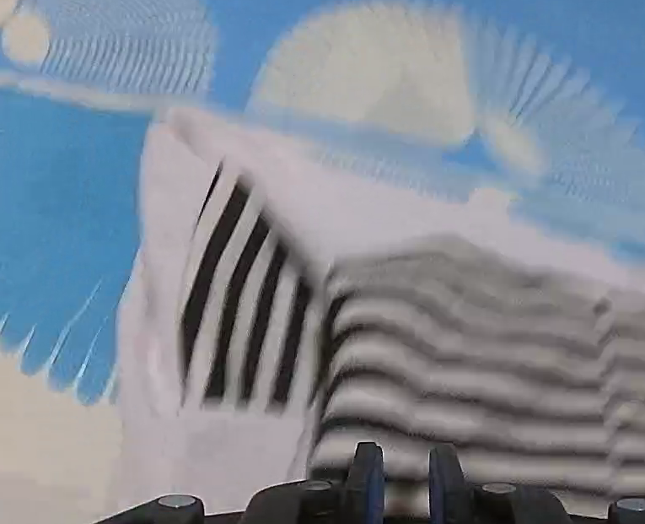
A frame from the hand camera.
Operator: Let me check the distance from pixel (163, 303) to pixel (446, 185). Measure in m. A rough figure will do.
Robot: 0.14 meters.
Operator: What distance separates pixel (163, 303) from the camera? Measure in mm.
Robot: 236 millimeters.
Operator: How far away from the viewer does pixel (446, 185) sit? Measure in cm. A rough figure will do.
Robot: 29 centimeters.
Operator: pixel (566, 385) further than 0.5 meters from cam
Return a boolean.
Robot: False
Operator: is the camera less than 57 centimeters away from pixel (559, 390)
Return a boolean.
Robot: True
